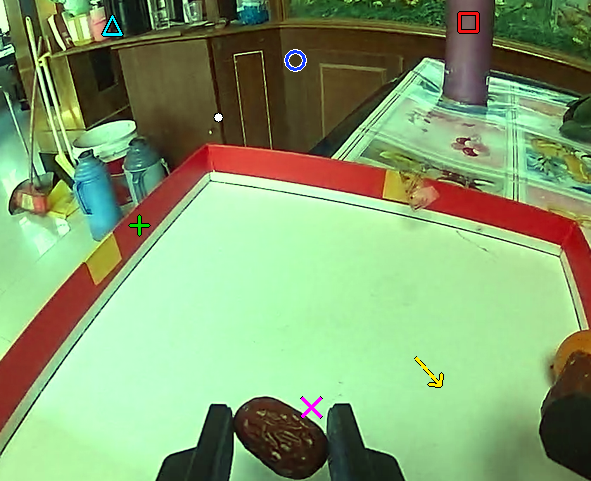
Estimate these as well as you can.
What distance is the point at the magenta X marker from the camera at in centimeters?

16.1 cm

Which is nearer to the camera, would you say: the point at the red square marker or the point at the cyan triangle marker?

The point at the red square marker

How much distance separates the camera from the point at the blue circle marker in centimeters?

142.5 cm

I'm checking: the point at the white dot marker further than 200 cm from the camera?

Nope

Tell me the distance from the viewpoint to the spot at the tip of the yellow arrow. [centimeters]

17.1 cm

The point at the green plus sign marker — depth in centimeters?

23.2 cm

